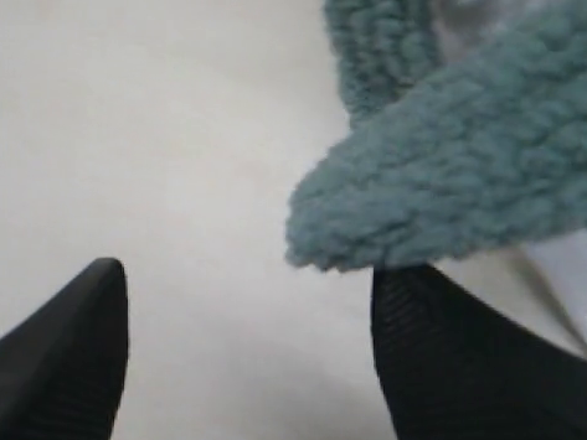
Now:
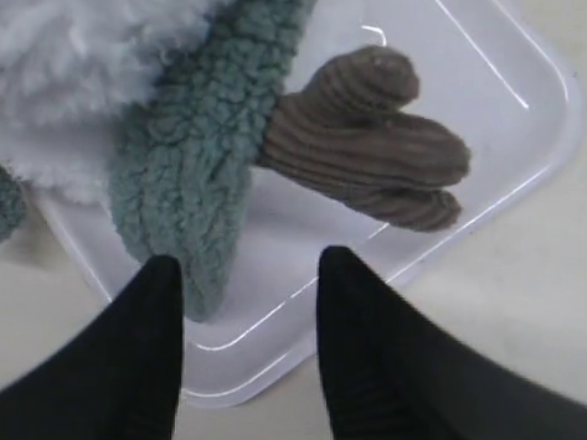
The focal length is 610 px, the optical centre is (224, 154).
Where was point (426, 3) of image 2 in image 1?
out of view
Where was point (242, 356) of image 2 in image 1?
out of view
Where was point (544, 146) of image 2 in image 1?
out of view
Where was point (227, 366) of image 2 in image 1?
out of view
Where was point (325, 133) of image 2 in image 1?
out of view
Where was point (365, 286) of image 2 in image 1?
on the gripper
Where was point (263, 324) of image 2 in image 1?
out of view
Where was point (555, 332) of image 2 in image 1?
out of view
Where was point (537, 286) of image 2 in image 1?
out of view
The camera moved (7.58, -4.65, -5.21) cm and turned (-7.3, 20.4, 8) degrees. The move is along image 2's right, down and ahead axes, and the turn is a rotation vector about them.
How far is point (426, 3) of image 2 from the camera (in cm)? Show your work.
Same point in image 1: out of view, so can't triangulate
Depth by eye ≈ 25.4 cm
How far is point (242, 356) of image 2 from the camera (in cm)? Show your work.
Same point in image 1: out of view, so can't triangulate
Depth by eye ≈ 23.4 cm
